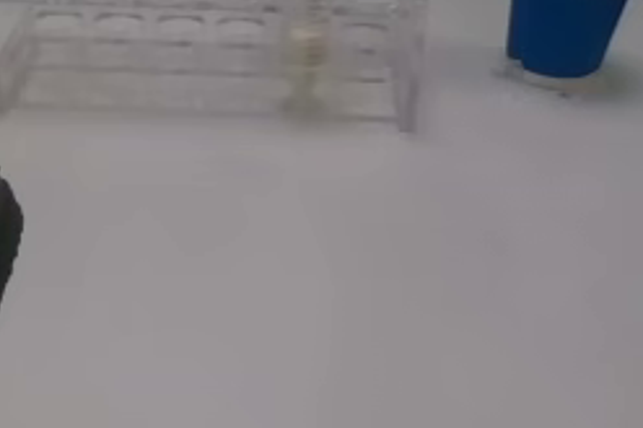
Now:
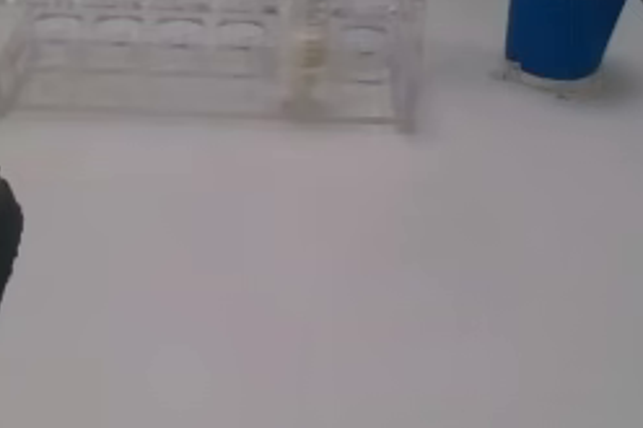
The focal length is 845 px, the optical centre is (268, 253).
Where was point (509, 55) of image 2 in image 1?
[510, 53]
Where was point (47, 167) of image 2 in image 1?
[47, 165]
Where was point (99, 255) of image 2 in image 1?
[99, 254]
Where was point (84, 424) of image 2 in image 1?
[83, 424]
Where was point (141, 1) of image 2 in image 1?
out of view
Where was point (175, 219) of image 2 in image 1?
[174, 218]
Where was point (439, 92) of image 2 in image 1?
[440, 90]
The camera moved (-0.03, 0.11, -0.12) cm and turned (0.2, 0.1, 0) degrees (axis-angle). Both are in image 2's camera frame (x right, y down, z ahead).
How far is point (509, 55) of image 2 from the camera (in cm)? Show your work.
Same point in image 1: (510, 53)
Lens distortion: small
With the camera's turn undone = (510, 53) rotated by (-0.2, -0.1, 0) degrees = (508, 56)
Disparity in x = 508 - 509 = -1 px, too small to triangulate
Depth ≈ 53.0 cm
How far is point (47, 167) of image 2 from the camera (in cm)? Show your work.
Same point in image 1: (47, 165)
Lens distortion: small
With the camera's turn undone = (47, 165) rotated by (-0.2, -0.1, 0) degrees = (46, 168)
Disparity in x = 46 - 47 = -1 px, too small to triangulate
Depth ≈ 44.0 cm
